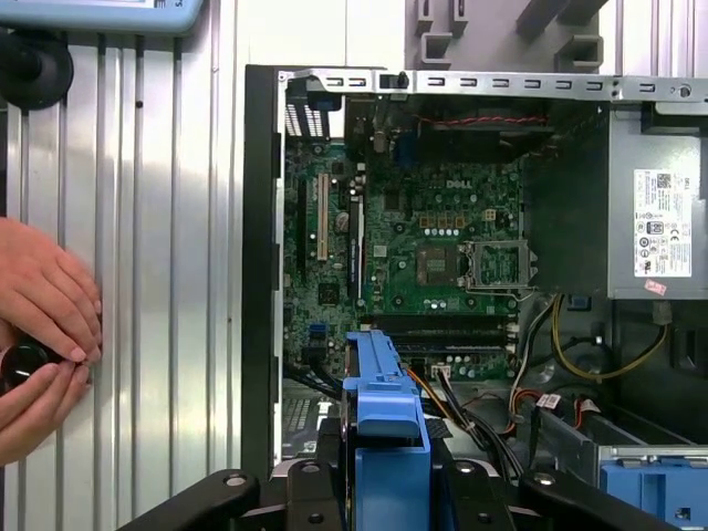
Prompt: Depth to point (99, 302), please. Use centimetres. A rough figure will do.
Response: 46 centimetres

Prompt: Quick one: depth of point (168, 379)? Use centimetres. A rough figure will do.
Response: 46 centimetres

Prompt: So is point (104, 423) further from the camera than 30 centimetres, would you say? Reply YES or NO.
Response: YES

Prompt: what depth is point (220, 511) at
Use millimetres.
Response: 99 millimetres

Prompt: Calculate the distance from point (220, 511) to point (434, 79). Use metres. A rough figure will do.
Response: 0.28 metres

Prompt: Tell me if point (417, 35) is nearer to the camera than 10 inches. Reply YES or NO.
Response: NO

